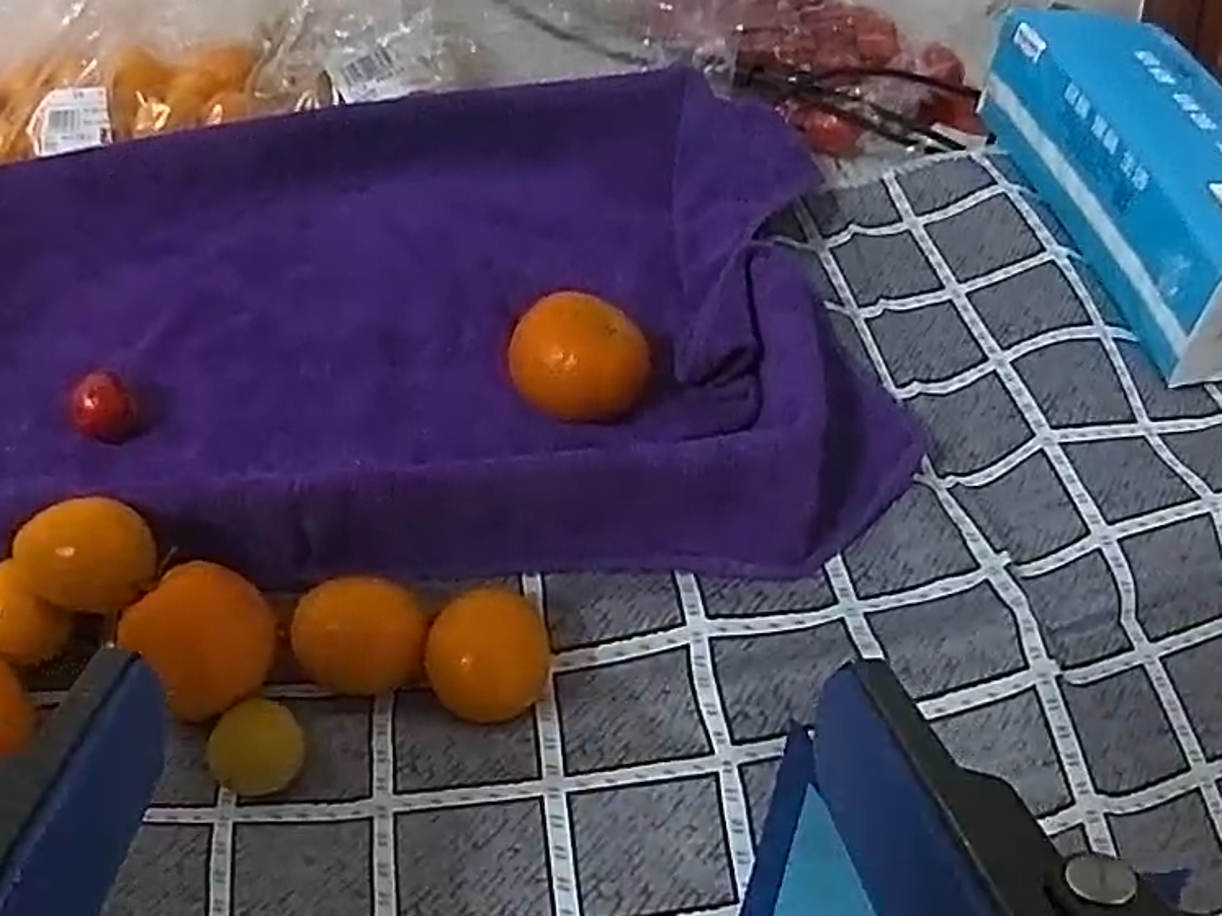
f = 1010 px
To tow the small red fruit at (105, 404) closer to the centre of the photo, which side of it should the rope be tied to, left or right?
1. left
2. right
2. right
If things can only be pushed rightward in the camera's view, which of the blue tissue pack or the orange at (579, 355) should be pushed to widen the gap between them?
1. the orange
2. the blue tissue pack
2. the blue tissue pack
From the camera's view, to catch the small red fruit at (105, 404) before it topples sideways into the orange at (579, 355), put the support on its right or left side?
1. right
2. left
1. right
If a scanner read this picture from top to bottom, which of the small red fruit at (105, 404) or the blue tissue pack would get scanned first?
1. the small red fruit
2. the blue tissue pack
2. the blue tissue pack
